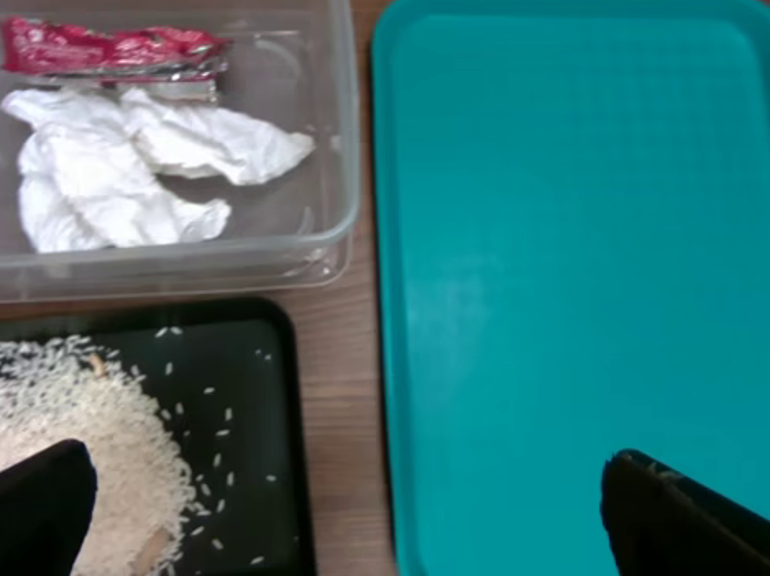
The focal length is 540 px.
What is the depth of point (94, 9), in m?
0.357
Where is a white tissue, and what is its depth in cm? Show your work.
Pixel: (197, 140)
Edges: (126, 125), (295, 164)
Apparent size = sqrt((295 - 126)**2 + (164 - 125)**2) = 173 px
True size ~ 9.8 cm
Depth = focal length * true size / apparent size = 540 * 9.8 / 173 = 30.6 cm
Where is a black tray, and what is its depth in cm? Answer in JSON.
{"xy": [230, 353], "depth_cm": 32.8}
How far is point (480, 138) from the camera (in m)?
0.365
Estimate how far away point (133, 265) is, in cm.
27.5
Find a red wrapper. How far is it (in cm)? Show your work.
Pixel: (48, 50)
Edges: (4, 44), (218, 59)
Apparent size = sqrt((218 - 4)**2 + (59 - 44)**2) = 215 px
True size ~ 12.2 cm
Depth = focal length * true size / apparent size = 540 * 12.2 / 215 = 30.6 cm
